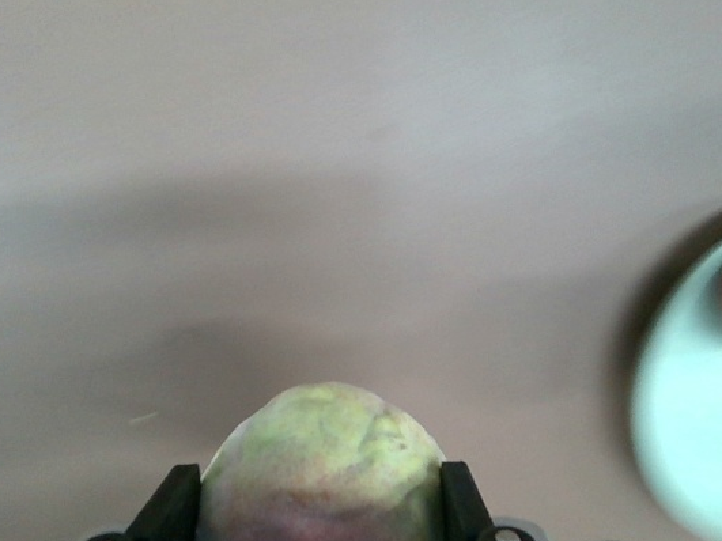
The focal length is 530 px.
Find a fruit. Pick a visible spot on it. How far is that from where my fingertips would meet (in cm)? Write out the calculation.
Where the fingertips would meet: at (320, 481), depth ≈ 16.4 cm
Fruit: at (320, 522), depth ≈ 12.9 cm
Forward = object depth - fingertip depth = 12.9 - 16.4 = -3.5 cm
Right of the fingertips ≈ 0.2 cm
Down from the fingertips ≈ -0.3 cm
Distance = √(forward² + right² + down²) = √((-3.5)² + 0.2² + (-0.3)²) = 3.5 cm
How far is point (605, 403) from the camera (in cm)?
30.9
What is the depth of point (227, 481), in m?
0.14
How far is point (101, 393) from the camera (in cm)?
29.6
